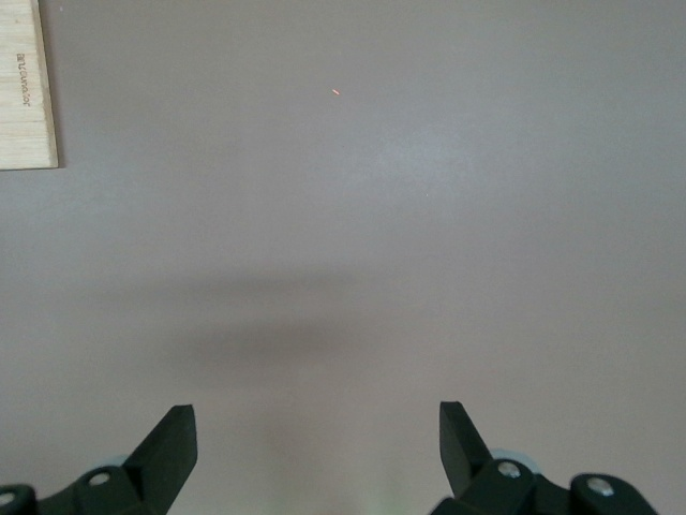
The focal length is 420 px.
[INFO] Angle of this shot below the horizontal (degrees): 82
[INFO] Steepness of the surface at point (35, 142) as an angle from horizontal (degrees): 2
